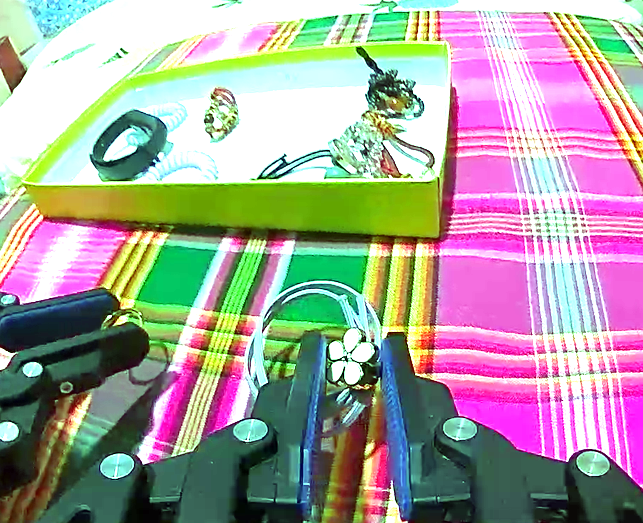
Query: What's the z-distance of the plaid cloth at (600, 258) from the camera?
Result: about 163 millimeters
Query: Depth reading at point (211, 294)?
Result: about 196 millimeters
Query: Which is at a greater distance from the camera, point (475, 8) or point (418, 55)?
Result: point (475, 8)
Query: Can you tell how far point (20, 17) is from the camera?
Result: about 1096 millimeters
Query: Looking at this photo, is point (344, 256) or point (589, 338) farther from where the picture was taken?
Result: point (344, 256)
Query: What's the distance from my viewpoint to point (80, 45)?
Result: about 957 millimeters
